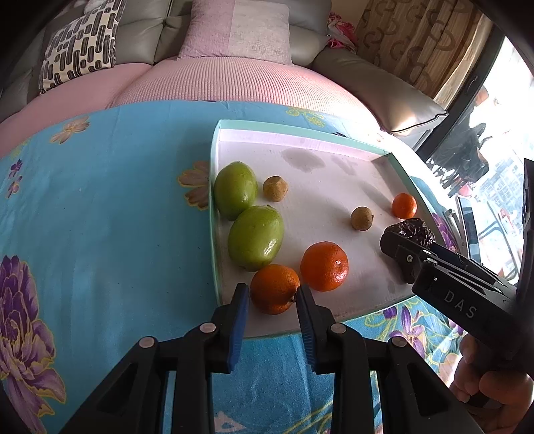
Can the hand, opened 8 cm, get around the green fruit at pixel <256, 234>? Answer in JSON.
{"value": true}

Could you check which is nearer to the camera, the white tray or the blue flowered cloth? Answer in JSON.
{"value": "blue flowered cloth"}

